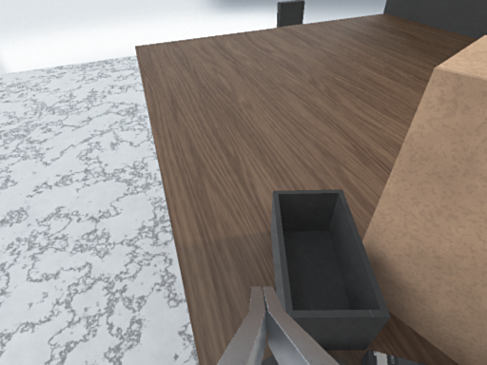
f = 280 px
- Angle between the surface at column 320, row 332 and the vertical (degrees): 0°
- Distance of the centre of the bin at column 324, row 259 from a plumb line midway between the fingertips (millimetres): 116mm
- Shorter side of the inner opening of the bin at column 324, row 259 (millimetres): 69mm
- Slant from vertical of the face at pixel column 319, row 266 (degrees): 90°
